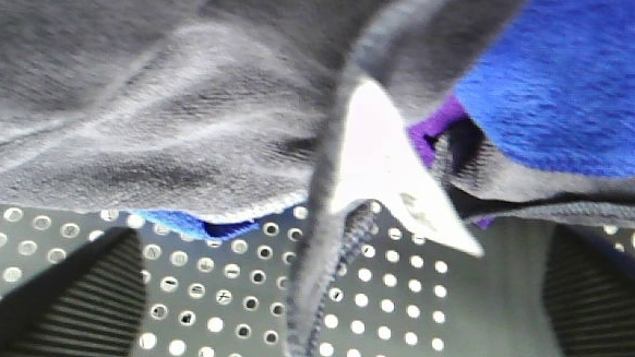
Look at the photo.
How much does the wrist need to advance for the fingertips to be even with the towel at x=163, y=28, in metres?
about 0.011 m
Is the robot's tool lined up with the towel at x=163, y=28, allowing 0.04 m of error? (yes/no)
no
